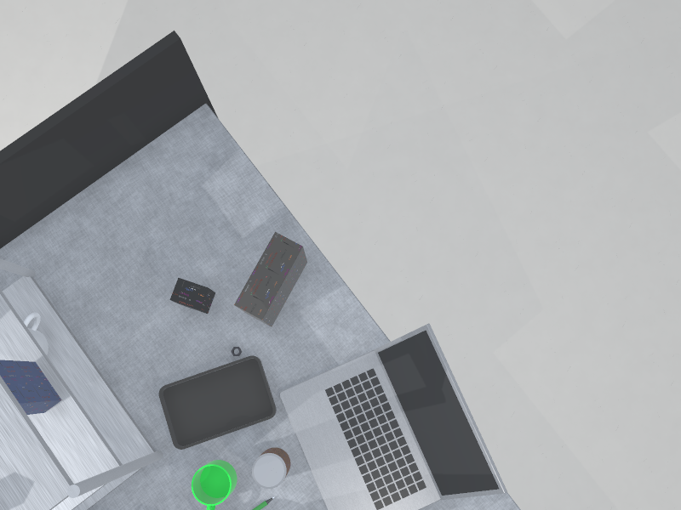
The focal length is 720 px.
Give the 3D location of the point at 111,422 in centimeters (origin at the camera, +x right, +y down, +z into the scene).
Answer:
(-47.1, 34.5, 148.2)

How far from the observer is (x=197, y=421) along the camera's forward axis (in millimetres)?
1496

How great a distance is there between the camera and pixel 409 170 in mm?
2221

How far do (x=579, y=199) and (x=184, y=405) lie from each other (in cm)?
136.2

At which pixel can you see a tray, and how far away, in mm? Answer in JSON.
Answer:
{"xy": [217, 402], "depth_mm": 1503}

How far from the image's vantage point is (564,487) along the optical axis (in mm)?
2062

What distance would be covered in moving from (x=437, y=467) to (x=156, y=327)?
2.143 ft

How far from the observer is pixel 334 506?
1459mm

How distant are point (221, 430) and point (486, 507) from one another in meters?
0.566

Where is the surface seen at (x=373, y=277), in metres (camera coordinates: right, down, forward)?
(0.099, 0.068, 2.165)

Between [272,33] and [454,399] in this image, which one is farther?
[272,33]

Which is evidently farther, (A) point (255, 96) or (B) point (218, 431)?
(A) point (255, 96)

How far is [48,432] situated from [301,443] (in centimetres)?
49.1

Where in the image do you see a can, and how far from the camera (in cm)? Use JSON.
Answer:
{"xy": [271, 467], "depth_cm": 136.5}

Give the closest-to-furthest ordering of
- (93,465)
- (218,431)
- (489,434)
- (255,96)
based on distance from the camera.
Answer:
(93,465)
(218,431)
(489,434)
(255,96)

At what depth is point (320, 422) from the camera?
148.7 centimetres

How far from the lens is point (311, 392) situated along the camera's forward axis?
1.497 m

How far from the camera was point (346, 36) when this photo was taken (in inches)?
90.40

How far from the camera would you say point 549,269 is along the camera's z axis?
2169mm
